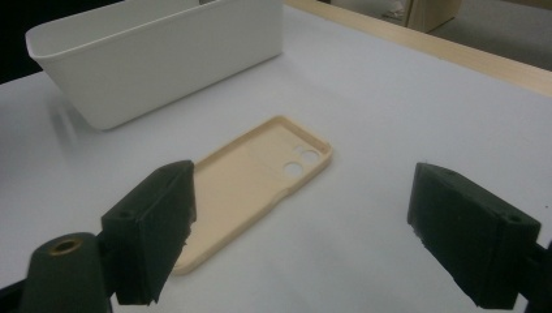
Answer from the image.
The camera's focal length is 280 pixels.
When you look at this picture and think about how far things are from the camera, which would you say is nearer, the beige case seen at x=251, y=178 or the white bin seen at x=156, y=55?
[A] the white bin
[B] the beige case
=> B
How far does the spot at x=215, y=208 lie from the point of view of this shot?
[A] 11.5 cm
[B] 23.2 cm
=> B
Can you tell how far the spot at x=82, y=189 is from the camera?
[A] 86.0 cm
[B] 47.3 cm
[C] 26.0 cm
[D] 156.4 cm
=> C
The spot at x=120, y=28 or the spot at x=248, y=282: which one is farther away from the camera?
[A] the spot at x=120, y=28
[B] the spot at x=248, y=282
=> A
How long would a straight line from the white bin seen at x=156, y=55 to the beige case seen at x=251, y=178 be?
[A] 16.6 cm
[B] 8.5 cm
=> A
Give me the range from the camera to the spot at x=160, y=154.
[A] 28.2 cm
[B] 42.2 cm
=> A
